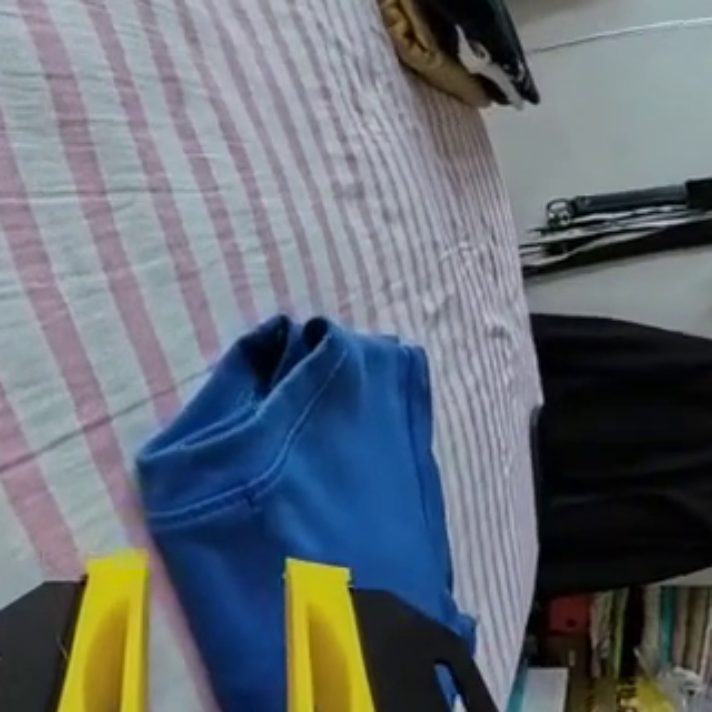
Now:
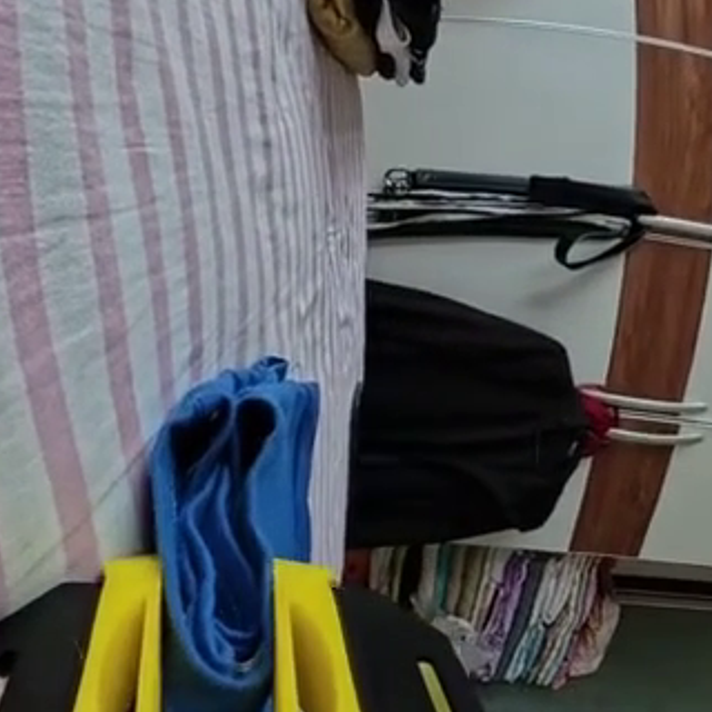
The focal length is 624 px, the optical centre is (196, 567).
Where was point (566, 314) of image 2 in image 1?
out of view
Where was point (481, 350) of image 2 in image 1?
[671, 370]
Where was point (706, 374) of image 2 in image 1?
out of view
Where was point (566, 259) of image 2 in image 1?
out of view
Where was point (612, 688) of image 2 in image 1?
out of view
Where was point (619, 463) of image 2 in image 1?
out of view
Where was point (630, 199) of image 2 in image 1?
out of view
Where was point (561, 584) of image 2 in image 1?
out of view
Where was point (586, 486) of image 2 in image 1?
out of view
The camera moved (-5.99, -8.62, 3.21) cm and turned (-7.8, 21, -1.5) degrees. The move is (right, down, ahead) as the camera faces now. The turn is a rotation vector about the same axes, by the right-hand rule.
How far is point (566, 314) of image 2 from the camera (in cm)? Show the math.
In image 1: out of view, so can't triangulate
Estimated depth ≈ 141.8 cm
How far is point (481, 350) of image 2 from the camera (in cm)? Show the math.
In image 1: (671, 370)
Lens distortion: too large to triangulate
Estimated depth ≈ 143.2 cm
